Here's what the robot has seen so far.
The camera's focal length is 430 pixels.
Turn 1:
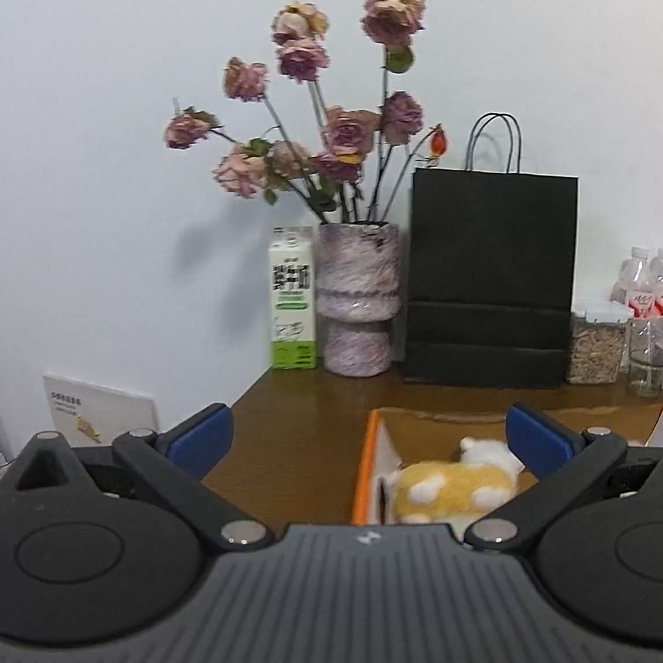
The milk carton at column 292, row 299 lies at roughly 68.6 cm from the camera.
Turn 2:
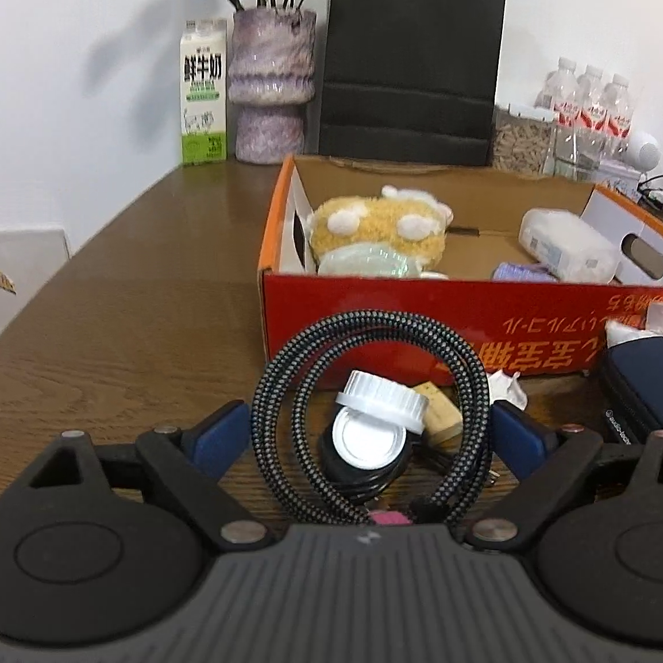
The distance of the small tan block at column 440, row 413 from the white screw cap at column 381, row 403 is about 4.3 cm.
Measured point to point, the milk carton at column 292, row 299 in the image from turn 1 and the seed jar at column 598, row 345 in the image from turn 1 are 50.0 cm apart.
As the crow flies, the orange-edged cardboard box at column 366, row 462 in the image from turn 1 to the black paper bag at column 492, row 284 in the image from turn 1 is 39.0 cm.
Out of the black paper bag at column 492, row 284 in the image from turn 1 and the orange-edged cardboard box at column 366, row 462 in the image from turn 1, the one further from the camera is the black paper bag.
